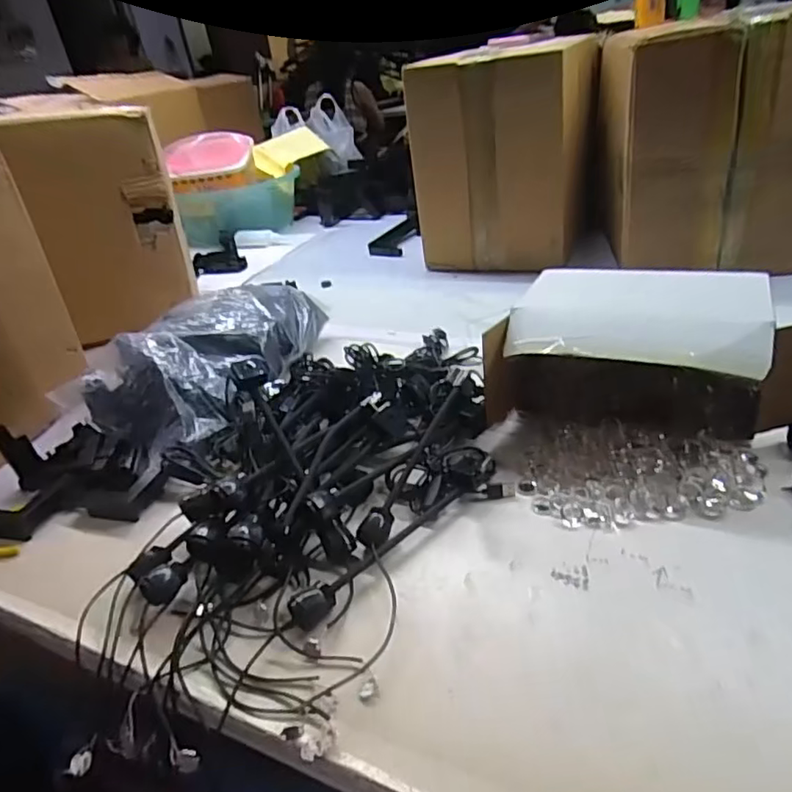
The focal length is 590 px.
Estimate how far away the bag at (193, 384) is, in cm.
79.7
